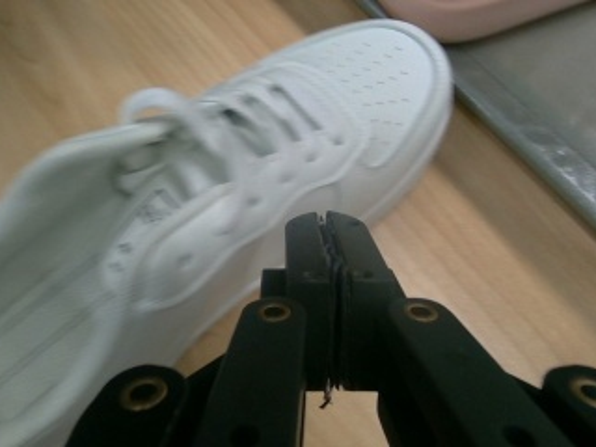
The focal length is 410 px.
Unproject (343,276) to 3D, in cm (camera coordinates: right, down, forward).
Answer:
(0.9, 1.1, 8.2)

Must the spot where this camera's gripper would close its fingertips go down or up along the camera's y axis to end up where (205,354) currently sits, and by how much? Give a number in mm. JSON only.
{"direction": "down", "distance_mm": 59}

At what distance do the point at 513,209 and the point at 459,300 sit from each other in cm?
6.3

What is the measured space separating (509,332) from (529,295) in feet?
0.077

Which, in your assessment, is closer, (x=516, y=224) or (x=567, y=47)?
(x=516, y=224)

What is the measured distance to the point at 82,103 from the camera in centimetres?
24.7

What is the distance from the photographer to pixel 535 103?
25.0 centimetres

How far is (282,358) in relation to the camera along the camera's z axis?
0.197 feet

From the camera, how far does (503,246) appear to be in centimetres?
22.1

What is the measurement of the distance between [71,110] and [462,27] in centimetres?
24.2

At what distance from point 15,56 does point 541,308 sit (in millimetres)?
349

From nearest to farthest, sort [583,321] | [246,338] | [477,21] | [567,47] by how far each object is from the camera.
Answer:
1. [246,338]
2. [583,321]
3. [477,21]
4. [567,47]

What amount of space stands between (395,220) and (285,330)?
16.9cm

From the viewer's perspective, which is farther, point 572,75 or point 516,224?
point 572,75

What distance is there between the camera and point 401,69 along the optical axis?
192mm

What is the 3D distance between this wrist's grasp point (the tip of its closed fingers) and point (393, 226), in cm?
12.1

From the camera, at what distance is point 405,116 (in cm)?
18.2

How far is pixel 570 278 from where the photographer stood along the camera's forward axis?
21.6 cm

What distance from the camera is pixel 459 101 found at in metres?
0.252

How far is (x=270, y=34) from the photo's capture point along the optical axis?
10.51 inches

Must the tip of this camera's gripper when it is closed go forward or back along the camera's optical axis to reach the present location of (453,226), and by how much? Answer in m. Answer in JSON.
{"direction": "forward", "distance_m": 0.112}

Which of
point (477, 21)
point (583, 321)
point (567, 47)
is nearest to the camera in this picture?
point (583, 321)

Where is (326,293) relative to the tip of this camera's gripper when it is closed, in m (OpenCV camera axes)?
(0.000, 0.007, -0.034)

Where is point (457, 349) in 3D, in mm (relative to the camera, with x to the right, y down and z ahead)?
(24, 19, 61)

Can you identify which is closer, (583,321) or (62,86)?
(583,321)

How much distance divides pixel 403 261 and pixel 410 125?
0.241 feet

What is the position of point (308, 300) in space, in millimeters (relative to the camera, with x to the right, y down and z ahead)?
(2, 15, 79)
